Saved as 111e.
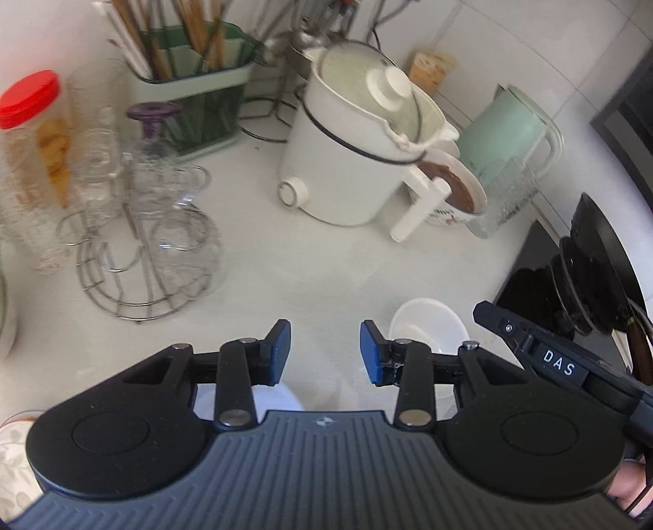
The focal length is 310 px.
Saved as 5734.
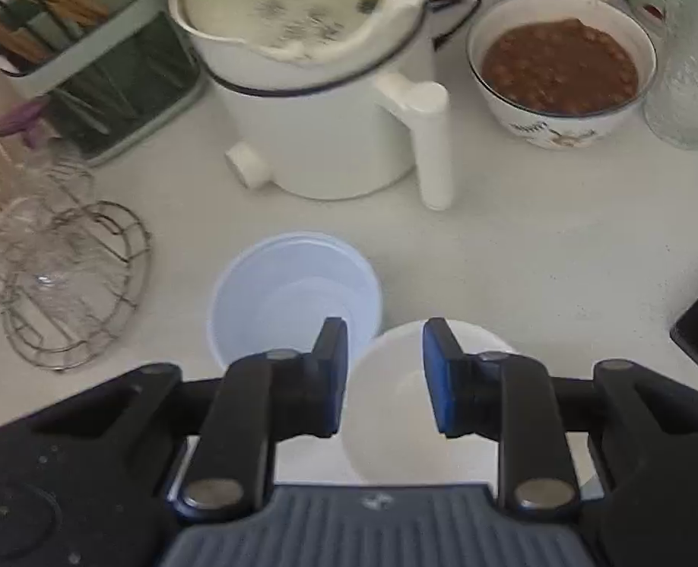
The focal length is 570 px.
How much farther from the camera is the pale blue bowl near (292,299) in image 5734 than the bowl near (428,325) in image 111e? 58 millimetres
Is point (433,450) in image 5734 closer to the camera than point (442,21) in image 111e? yes
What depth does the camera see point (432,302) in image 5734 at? roughly 397 millimetres
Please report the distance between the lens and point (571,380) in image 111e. roughly 104 millimetres
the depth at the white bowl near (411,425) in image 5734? roughly 362 millimetres
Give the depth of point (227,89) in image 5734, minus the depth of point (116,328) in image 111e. 100 millimetres
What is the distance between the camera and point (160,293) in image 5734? roughly 446 millimetres
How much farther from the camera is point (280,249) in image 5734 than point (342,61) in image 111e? 98 millimetres
